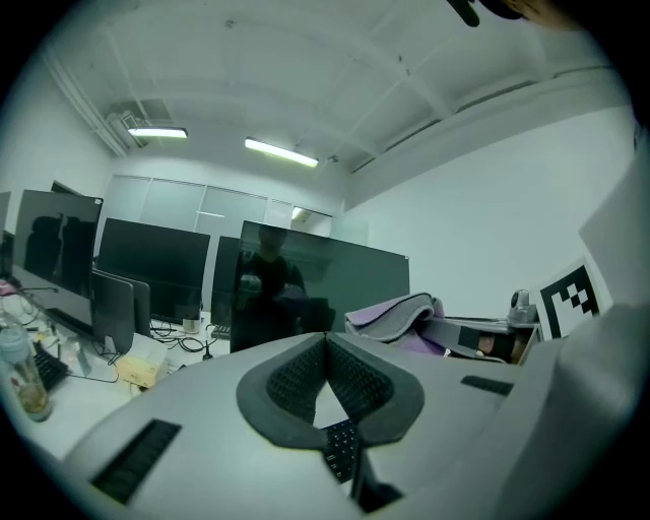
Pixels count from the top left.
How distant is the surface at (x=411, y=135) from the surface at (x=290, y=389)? 3.38 meters
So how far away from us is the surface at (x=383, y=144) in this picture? 2.61 meters
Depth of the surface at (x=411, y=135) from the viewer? 2.07 meters
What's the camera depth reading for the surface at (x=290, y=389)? 0.07 meters
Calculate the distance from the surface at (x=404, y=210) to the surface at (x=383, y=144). 1.72 meters
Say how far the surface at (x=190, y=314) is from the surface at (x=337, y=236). 3.18 meters
